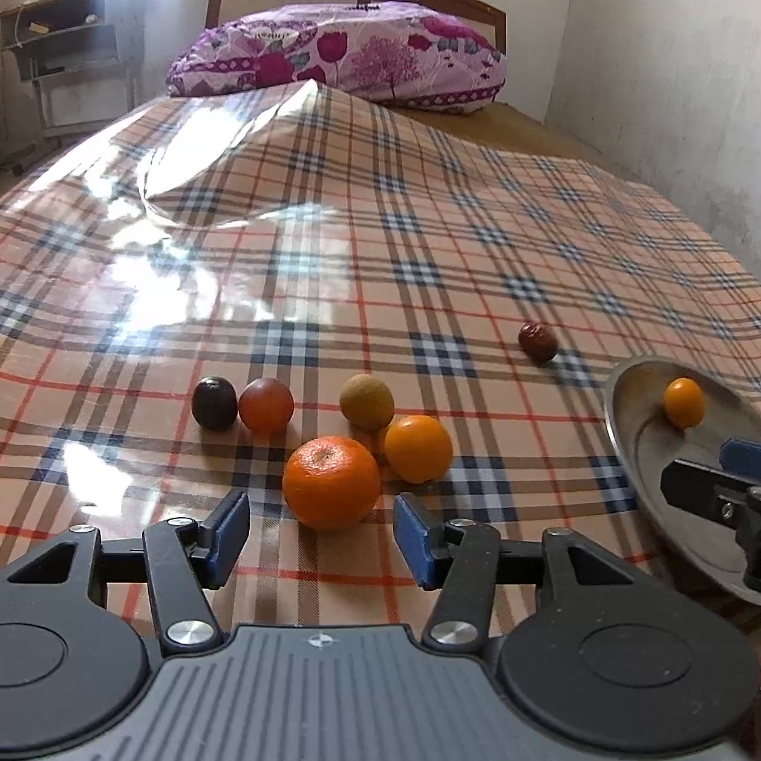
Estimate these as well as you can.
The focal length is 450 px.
In reality, the larger of the dark round fruit @ 214,397 and the orange @ 331,476 is the orange.
The orange @ 331,476 is the target; the vertical direction the plaid plastic-covered cloth @ 305,236 needs to travel in the image is down.
To get the dark round fruit @ 214,397 to the position of the plate @ 644,438, move it in camera terms 26.7 cm right, 2.8 cm down and 3.2 cm forward.
In this picture, the orange @ 331,476 is positioned, with respect to the plate @ 644,438, to the left.
Taking the plaid plastic-covered cloth @ 305,236 as reference, the plate @ 644,438 appears on the right side in the photo.
